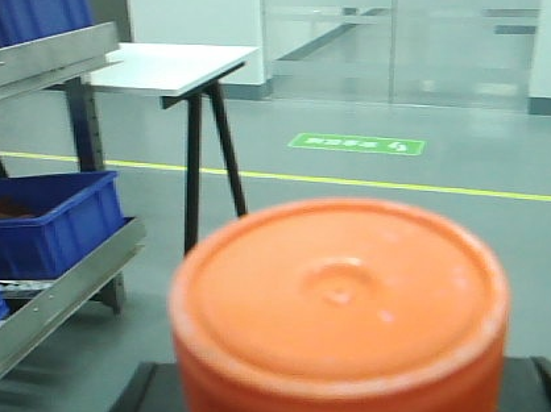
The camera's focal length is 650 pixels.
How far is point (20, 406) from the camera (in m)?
1.71
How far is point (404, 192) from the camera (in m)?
2.97
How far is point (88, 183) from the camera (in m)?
1.77
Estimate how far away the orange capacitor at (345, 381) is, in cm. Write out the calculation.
Real span ≈ 4.0 cm
Edge pixels: (182, 381), (500, 381)
Span in the image = 500 - 182 = 318 px
Depth = focal length · real span / span in the image = 650 · 4.0 / 318 = 8.2 cm
